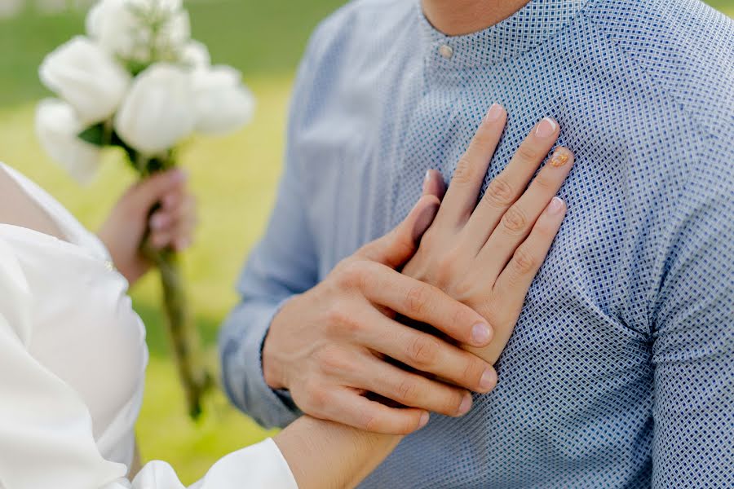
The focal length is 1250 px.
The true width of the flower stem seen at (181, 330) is 21 mm.
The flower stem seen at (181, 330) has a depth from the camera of 1006 mm.
